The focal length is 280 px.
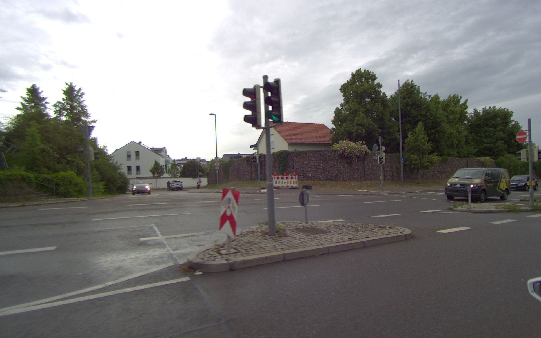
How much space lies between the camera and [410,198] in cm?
1603

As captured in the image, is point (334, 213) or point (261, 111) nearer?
point (261, 111)

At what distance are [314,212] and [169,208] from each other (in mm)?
5586

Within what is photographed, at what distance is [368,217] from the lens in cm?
921

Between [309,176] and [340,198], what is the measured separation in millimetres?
11169

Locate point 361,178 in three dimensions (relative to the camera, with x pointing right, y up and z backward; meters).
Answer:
(8.97, -0.72, -28.09)

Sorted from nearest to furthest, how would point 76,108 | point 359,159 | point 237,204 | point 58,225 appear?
1. point 237,204
2. point 58,225
3. point 359,159
4. point 76,108

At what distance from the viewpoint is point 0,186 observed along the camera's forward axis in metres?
12.5

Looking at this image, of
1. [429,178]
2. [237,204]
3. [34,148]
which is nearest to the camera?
[237,204]

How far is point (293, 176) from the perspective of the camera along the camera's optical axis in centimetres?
2314

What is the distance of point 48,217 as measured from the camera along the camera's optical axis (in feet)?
28.3

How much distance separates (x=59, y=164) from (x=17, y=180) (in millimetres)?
5831

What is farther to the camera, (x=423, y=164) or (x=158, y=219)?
(x=423, y=164)

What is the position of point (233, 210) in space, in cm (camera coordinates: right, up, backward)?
(-65, -63, -457)

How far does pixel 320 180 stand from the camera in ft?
82.5

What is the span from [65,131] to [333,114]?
93.7 ft

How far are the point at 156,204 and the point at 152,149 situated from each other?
171 ft

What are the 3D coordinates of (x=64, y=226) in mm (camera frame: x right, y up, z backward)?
(-5550, -1419, -7386)

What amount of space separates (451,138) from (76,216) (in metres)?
47.9

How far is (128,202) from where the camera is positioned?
483 inches

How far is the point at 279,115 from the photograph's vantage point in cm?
546

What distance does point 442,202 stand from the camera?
1455cm

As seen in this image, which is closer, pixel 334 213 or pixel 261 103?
pixel 261 103
